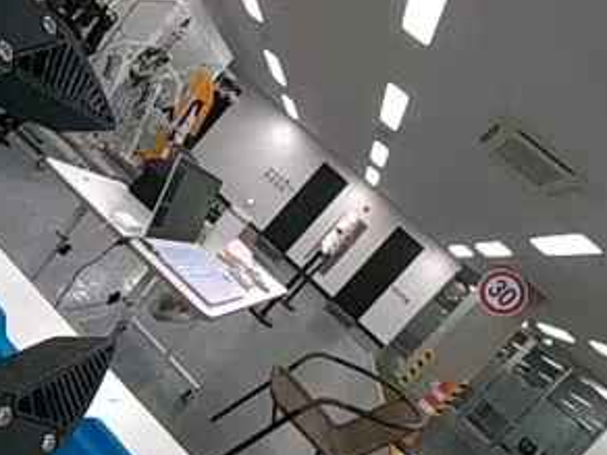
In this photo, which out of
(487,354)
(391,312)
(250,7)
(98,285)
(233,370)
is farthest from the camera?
(391,312)

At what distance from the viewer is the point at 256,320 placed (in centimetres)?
454.5

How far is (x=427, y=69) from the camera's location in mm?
4125

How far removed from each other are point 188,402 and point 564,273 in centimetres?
527.8

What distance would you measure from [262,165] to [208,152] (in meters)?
1.086

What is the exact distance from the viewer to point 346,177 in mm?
9382

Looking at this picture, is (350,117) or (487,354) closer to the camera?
(350,117)

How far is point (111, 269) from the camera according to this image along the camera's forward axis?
277.6 cm

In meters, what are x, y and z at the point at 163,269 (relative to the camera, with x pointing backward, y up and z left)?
(-1.038, -0.097, 0.331)

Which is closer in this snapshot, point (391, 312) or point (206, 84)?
point (206, 84)

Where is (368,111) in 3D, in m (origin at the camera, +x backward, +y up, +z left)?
(-6.052, 1.541, -0.848)

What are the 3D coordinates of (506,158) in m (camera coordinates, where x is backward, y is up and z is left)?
(-4.234, 0.624, -1.828)

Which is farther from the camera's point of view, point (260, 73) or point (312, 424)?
point (260, 73)

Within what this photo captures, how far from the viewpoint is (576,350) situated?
870.4cm

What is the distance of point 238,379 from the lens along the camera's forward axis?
2883 millimetres

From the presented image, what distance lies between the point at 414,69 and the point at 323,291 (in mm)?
5938

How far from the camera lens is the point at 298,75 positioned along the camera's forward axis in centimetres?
700.5

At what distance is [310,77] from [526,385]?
7.785 metres

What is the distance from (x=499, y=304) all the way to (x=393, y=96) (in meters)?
2.440

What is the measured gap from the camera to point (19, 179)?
2.745 metres

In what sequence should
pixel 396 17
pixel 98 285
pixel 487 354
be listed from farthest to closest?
1. pixel 487 354
2. pixel 396 17
3. pixel 98 285

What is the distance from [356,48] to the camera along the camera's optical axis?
15.740 feet

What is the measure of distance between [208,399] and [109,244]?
1.416 meters
